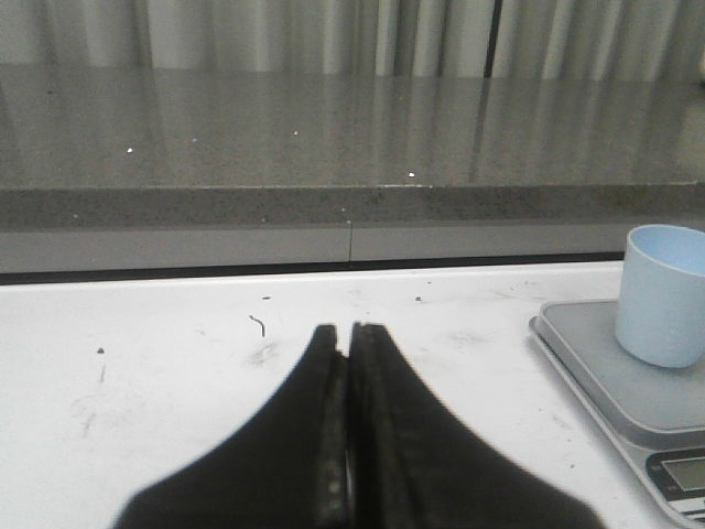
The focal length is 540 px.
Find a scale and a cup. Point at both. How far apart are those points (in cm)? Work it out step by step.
Scale: at (647, 407), depth ~ 35.4 cm
Cup: at (659, 327), depth ~ 37.2 cm
Gap in the image plane ~ 5.2 cm
Depth gap = 37.2 - 35.4 = 1.8 cm
Straight-line distance = sqrt(gap in the image plane**2 + depth gap**2) = sqrt(5.2**2 + 1.8**2) = 5.5 cm
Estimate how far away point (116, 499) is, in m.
0.311
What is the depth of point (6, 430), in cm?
35.3
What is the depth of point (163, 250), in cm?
52.9
